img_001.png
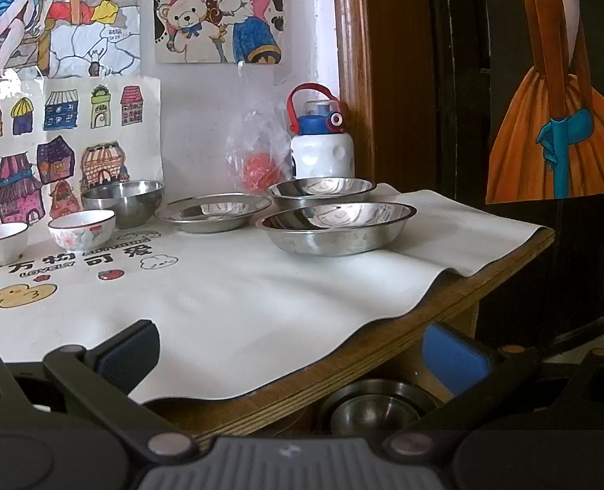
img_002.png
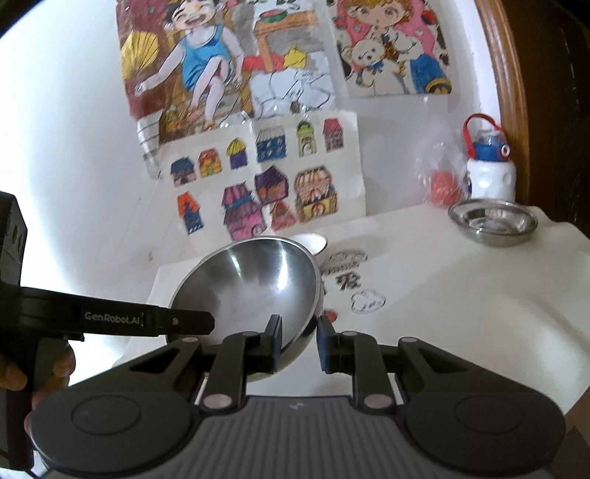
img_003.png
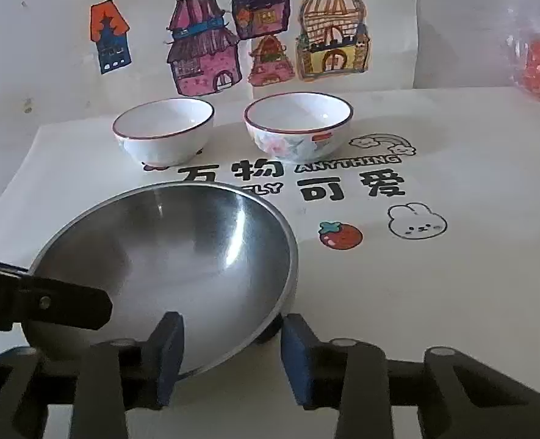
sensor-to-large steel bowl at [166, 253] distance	21.5cm.
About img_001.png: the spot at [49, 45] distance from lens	48.1cm.
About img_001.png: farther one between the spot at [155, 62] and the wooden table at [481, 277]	The spot at [155, 62].
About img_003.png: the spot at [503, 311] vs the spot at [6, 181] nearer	The spot at [503, 311].
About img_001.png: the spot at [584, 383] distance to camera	6.7cm.
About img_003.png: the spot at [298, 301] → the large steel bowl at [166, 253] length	7.5cm.
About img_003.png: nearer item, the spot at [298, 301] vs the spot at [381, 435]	The spot at [381, 435].
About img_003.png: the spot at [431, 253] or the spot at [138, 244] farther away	The spot at [431, 253].
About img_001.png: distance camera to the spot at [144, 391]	20.8cm.
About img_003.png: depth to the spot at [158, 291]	20.6cm.
